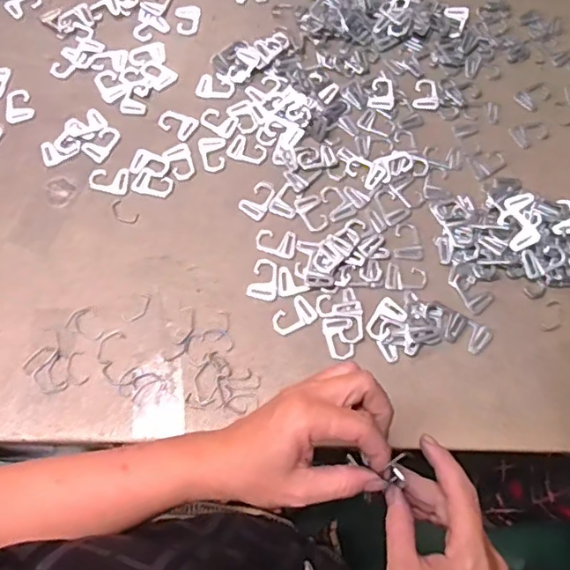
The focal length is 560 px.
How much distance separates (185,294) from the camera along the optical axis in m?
0.574

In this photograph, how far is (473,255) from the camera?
57.7 cm

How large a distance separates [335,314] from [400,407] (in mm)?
110

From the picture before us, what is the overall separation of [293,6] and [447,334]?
46.1 cm

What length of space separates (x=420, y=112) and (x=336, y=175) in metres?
0.135

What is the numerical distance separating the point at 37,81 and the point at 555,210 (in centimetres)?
61.5

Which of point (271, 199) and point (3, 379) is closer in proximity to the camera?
point (3, 379)

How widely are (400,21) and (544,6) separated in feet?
0.649

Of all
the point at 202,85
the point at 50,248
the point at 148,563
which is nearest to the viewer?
the point at 148,563

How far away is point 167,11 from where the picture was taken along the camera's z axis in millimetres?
717

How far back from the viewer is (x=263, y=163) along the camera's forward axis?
24.68 inches

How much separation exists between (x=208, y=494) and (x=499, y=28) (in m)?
0.645

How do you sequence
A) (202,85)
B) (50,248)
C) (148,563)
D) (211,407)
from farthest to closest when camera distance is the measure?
1. (202,85)
2. (50,248)
3. (211,407)
4. (148,563)

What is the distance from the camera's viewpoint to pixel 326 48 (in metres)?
0.681

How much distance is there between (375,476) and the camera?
37.1 centimetres

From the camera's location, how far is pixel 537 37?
68.4 cm

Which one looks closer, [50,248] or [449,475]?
[449,475]

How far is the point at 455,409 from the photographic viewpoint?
1.724ft

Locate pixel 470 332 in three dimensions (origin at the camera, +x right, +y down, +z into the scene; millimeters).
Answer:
(185, 46, 553)

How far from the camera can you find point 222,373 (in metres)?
0.549

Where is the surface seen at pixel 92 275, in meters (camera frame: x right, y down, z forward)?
(-0.196, -0.011, 0.586)

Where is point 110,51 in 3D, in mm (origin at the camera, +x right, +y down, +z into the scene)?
(-214, -288, 692)

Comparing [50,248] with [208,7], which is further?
[208,7]
